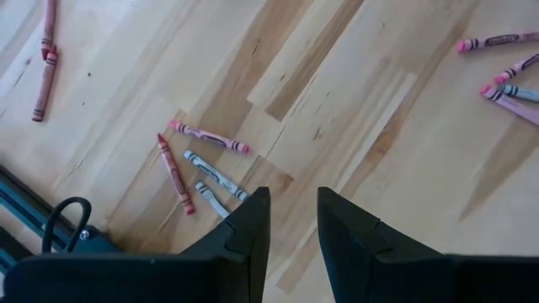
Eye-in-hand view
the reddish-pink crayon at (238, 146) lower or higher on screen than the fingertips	Higher.
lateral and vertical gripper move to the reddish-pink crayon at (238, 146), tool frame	Left: 4.4 cm / down: 3.4 cm.
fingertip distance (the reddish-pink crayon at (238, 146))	17.9 cm.
